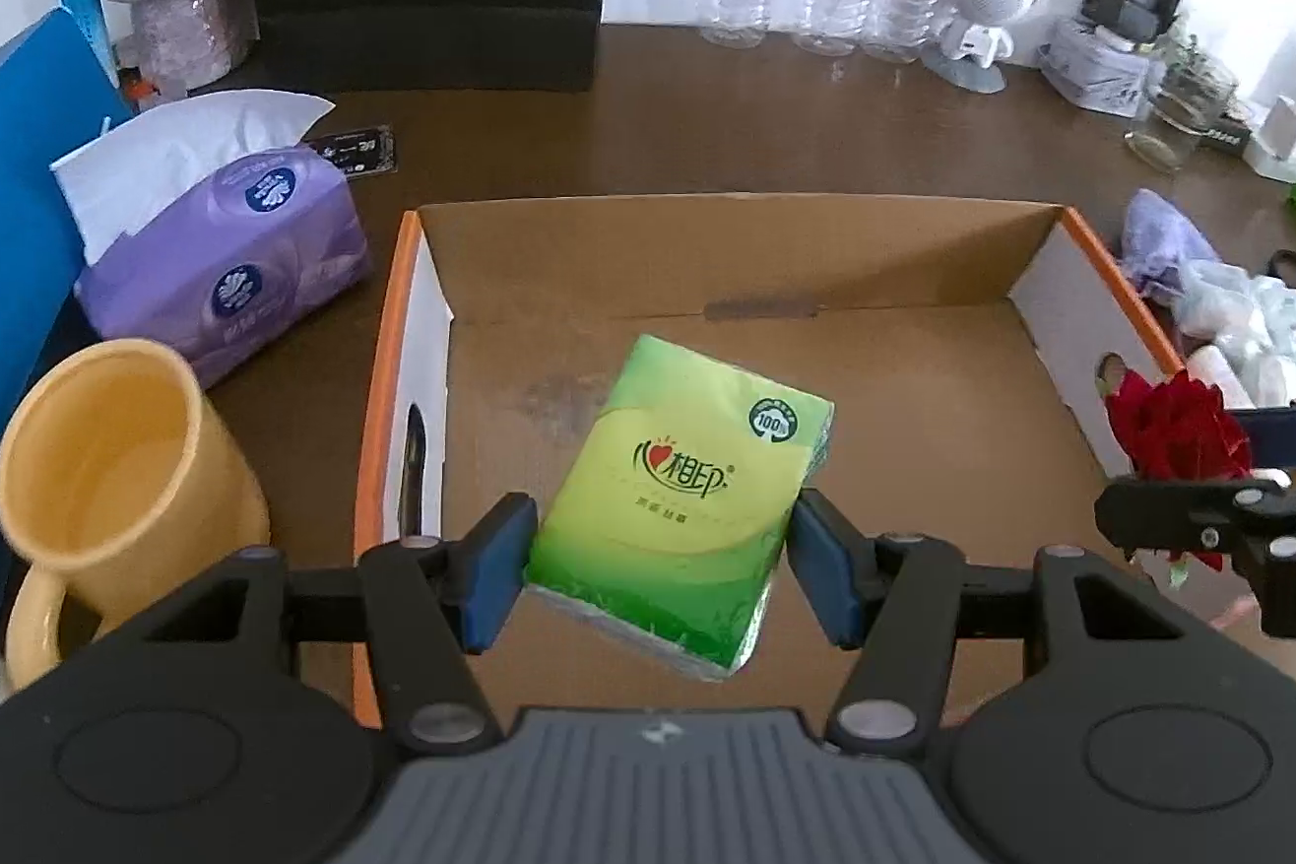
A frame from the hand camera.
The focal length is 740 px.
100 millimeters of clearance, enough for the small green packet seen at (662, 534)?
yes

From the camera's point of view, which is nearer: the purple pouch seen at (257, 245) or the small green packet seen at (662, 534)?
the small green packet

